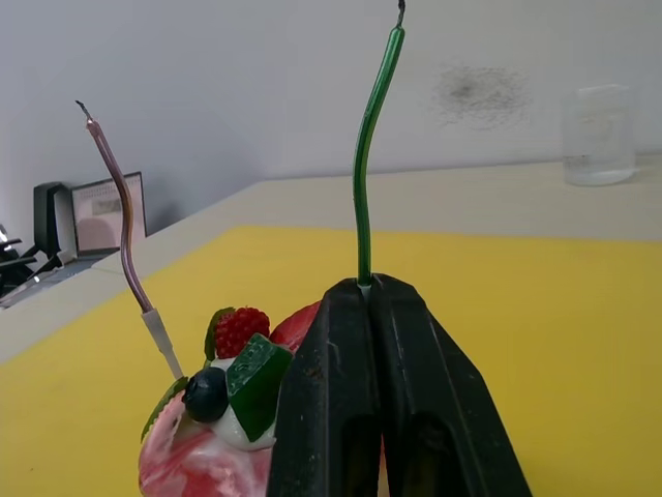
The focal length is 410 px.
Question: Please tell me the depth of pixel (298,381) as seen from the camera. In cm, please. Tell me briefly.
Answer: The camera is separated from pixel (298,381) by 6.5 cm.

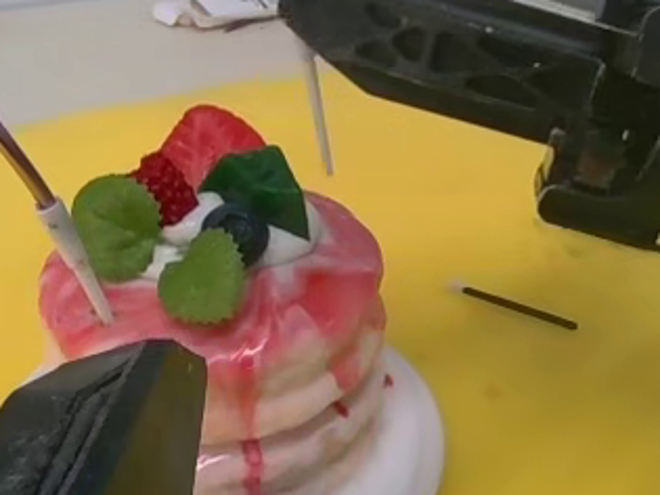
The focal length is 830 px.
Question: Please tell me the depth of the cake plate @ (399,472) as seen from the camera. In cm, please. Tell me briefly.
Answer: The camera is separated from the cake plate @ (399,472) by 21.3 cm.

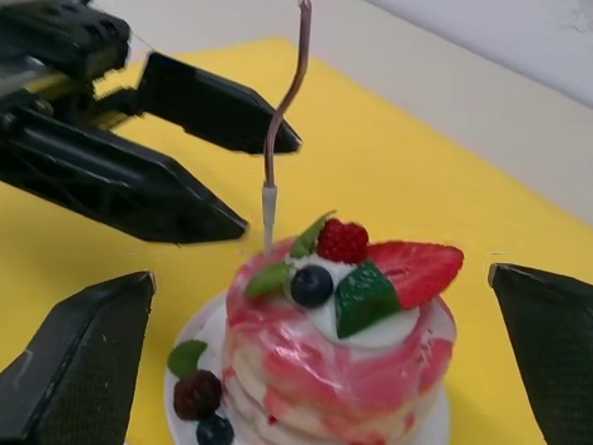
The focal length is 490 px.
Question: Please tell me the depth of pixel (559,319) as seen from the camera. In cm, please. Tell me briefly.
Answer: The camera is separated from pixel (559,319) by 7.8 cm.

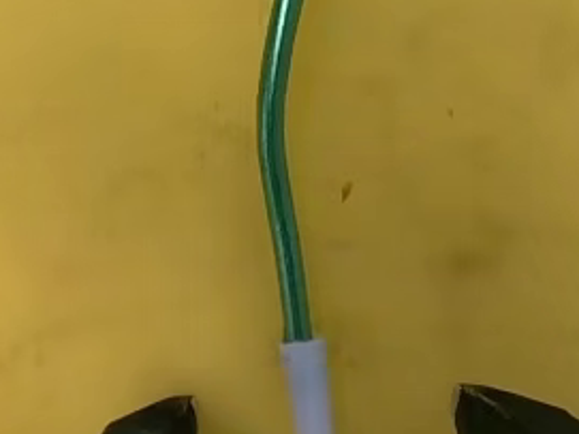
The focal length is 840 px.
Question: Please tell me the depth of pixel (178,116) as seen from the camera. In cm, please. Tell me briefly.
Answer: The camera is separated from pixel (178,116) by 9.8 cm.

